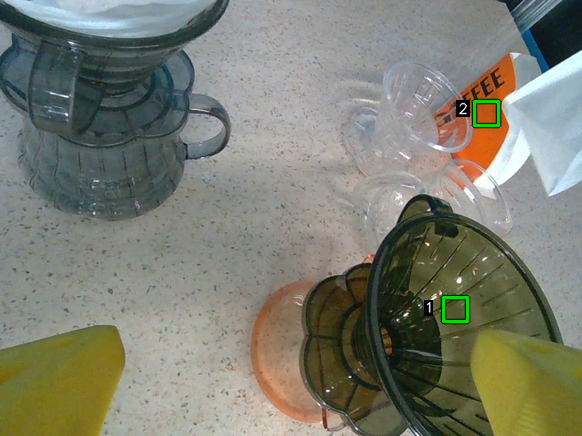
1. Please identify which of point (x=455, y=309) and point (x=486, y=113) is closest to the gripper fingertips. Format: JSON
{"answer": "point (x=455, y=309)"}
